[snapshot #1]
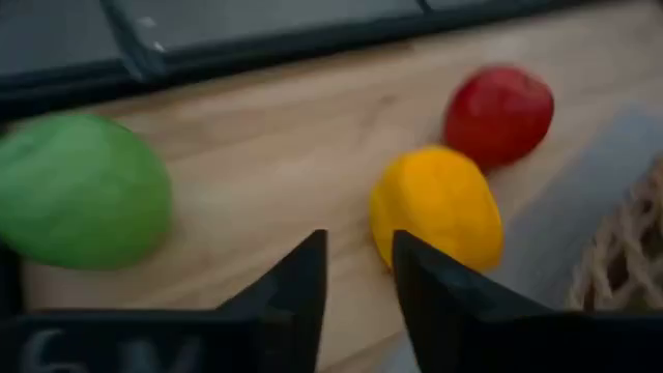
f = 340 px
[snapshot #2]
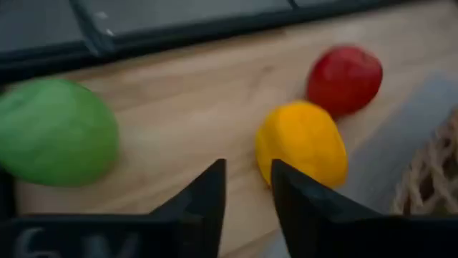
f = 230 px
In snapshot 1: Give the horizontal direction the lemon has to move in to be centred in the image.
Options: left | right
left
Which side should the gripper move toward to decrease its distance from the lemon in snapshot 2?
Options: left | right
right
